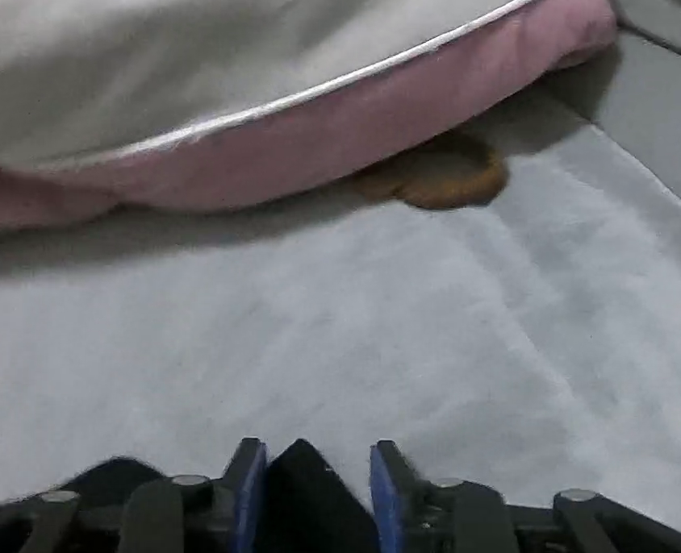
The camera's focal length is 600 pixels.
Are the camera and the point at x=77, y=261 separated by more than 4 in?
Yes.

How far from the point at x=311, y=434 is the point at x=77, y=261?
approx 4 in

Is the camera more than 13 in away from the point at x=319, y=80?
No.

Quick one: the point at x=332, y=226 or the point at x=631, y=351, which is farther out from the camera?
That would be the point at x=332, y=226.

Of the point at x=219, y=85 and the point at x=428, y=414, which lies nearer to the camera?
The point at x=428, y=414 is the nearer one.

From the point at x=319, y=80, how far is the point at x=428, y=414?
About 4 in.

